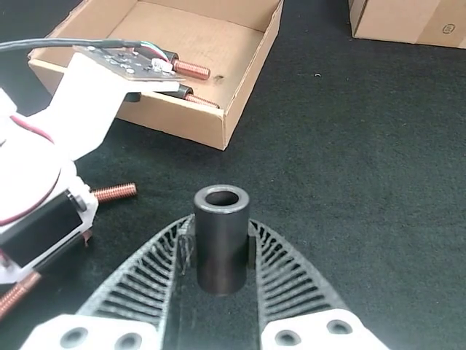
What width must the gripper clear to close on the dark sleeve? A rough figure will do.
0.02 meters.
How long is the dark sleeve from one end to the other?
a: 0.04 meters
b: 0.03 meters
c: 0.01 meters
d: 0.02 meters
a
